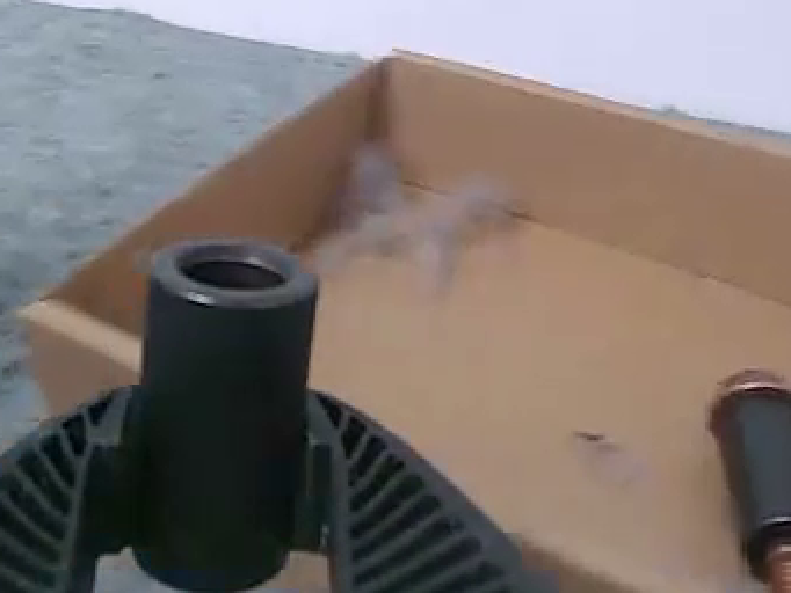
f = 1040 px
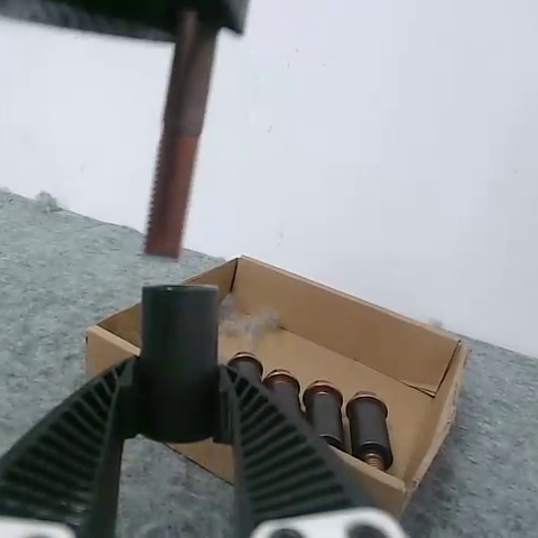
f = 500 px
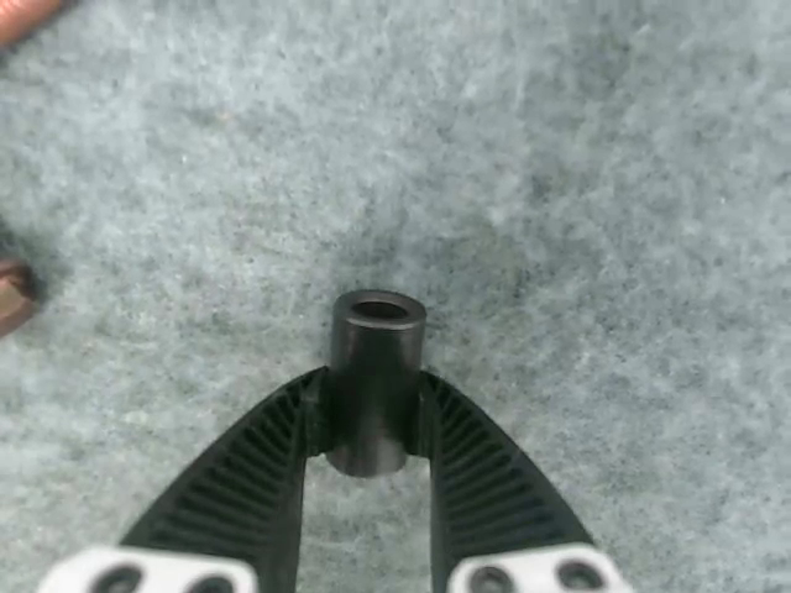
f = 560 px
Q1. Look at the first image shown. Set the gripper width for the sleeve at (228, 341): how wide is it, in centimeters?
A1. 1.8 centimeters

